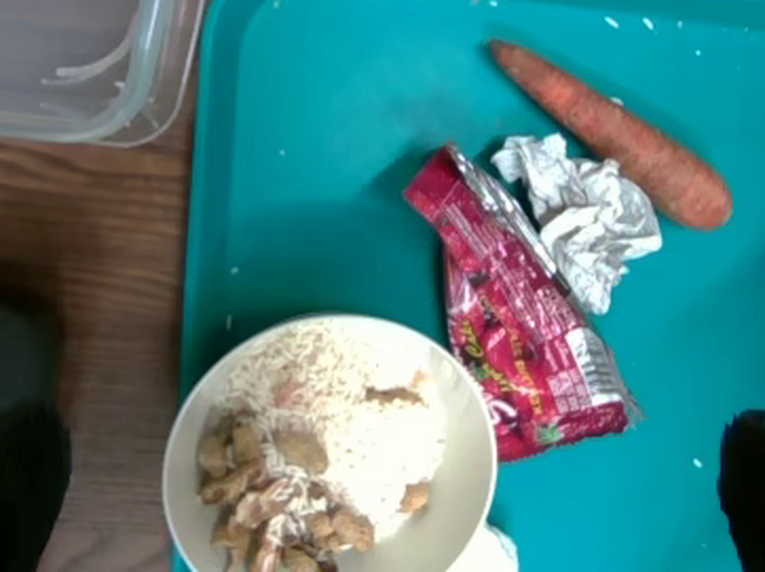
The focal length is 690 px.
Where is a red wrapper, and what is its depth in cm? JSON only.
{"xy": [529, 347], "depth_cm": 27.0}
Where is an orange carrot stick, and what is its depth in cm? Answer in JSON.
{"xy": [679, 180], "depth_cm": 27.9}
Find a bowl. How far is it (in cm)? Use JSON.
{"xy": [430, 541], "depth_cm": 26.5}
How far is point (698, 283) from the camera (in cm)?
31.7
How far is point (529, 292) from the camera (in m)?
0.265
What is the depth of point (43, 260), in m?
0.267
